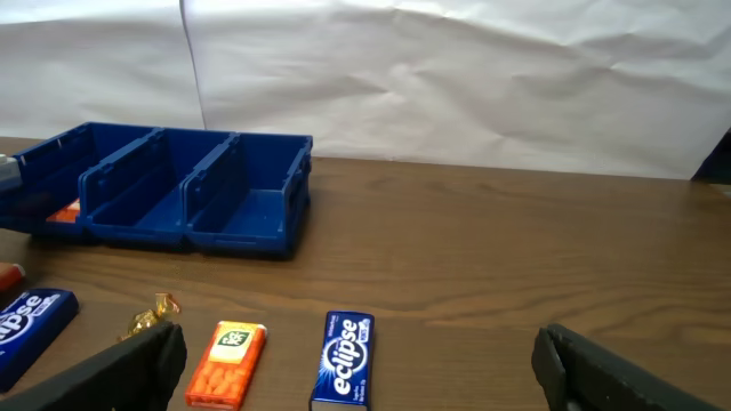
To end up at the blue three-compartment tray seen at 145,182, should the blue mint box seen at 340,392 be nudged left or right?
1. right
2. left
2
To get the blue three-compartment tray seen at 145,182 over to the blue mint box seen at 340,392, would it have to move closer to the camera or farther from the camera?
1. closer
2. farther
1
